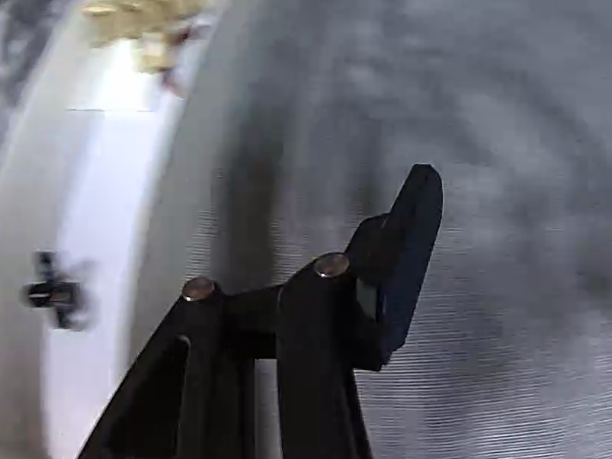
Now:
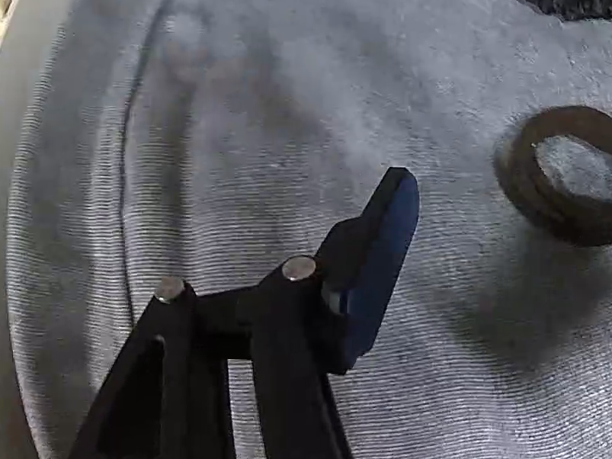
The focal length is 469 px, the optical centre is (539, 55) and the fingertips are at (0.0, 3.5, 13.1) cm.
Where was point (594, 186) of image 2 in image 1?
out of view
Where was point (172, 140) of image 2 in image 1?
[367, 166]
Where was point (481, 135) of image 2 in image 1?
out of view
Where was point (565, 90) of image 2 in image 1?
out of view
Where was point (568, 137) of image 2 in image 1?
out of view
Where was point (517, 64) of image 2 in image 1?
out of view
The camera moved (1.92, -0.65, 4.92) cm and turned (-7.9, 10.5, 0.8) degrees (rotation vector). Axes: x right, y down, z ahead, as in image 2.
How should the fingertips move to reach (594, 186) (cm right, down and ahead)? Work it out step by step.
Same point in image 1: out of view, so can't triangulate
Depth ~ 14.8 cm
Right of the camera ~ 1.8 cm
Down from the camera ~ 4.3 cm
Offset = (right, down, depth) - fingertips = (1.8, 4.3, 14.8) - (0.0, 3.5, 13.1) = (1.8, 0.8, 1.7) cm
Between the fingers? maybe
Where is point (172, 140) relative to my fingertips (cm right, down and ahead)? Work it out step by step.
Same point in image 1: (367, 166)
Lens distortion: too large to triangulate
Depth ~ 12.4 cm
Right of the camera ~ -12.7 cm
Down from the camera ~ 2.9 cm
Offset = (right, down, depth) - fingertips = (-12.7, 2.9, 12.4) - (0.0, 3.5, 13.1) = (-12.7, -0.6, -0.7) cm
Between the fingers? no
